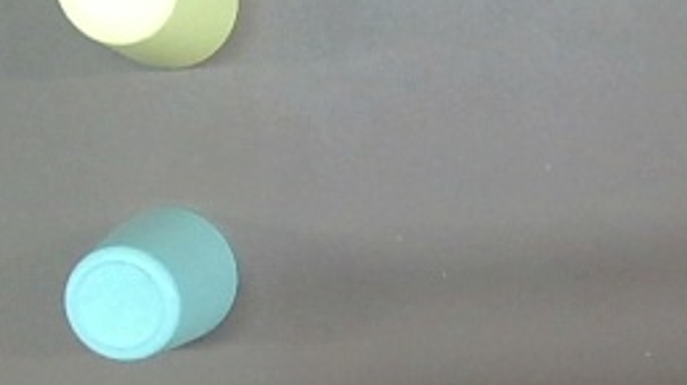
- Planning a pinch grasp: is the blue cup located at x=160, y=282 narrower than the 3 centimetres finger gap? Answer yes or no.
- no
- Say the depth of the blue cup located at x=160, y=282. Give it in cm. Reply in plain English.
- The scene depth at the blue cup located at x=160, y=282 is 49.6 centimetres.
